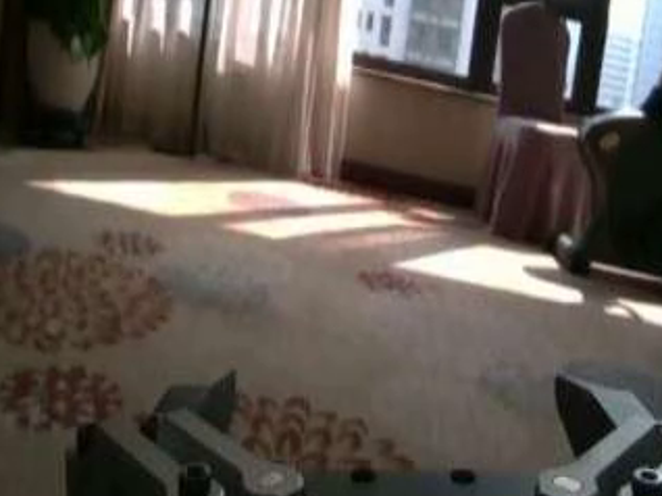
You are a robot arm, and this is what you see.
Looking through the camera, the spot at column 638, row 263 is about 2.9m away.
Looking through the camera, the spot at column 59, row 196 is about 2.4m away.
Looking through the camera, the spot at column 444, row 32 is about 3.7m away.
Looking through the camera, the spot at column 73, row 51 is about 3.0m away.
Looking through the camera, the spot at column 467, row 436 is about 1.4m away.
